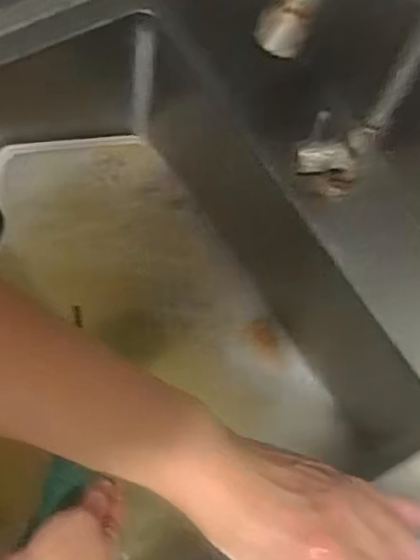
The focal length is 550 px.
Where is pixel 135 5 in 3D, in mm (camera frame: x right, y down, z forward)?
(-84, -271, 631)

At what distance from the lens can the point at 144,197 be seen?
73.0cm

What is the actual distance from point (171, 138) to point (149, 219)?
128mm

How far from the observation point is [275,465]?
0.926ft

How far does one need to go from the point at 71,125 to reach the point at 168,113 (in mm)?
138

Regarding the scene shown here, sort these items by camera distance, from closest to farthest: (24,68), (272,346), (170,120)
(24,68)
(272,346)
(170,120)

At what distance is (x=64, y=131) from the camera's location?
2.224 feet

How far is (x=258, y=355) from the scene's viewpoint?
0.65 meters

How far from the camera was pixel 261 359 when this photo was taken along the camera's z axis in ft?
2.12

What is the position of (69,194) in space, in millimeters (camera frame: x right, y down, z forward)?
(-183, -103, 719)

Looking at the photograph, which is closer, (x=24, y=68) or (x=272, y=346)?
(x=24, y=68)

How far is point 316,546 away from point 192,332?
0.41m

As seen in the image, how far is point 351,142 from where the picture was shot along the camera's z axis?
50.8 cm

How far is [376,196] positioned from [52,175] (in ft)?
1.22

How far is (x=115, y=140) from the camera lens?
74.1 centimetres

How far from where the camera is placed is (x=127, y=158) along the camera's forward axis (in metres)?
0.75

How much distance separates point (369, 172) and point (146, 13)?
27.8 cm

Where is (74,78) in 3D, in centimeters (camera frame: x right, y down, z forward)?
(-15.3, -21.0, 64.1)

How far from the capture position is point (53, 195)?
0.71m

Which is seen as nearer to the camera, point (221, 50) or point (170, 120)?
point (221, 50)

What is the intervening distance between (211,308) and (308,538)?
431 mm

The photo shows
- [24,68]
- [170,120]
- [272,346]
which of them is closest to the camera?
[24,68]
